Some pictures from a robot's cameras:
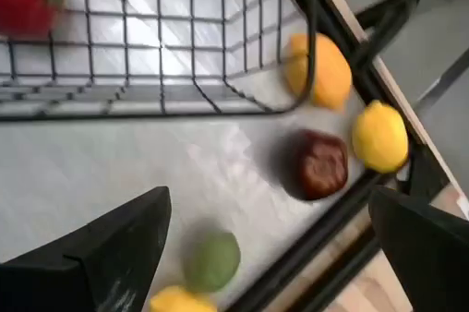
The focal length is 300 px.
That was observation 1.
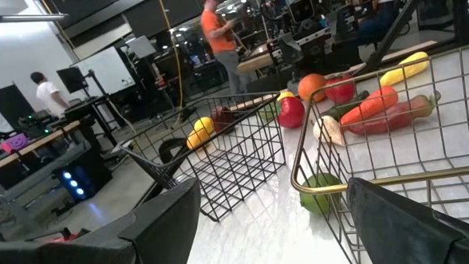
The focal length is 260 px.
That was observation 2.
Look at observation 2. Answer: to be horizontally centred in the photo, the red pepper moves left.
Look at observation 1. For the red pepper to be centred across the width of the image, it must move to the right.
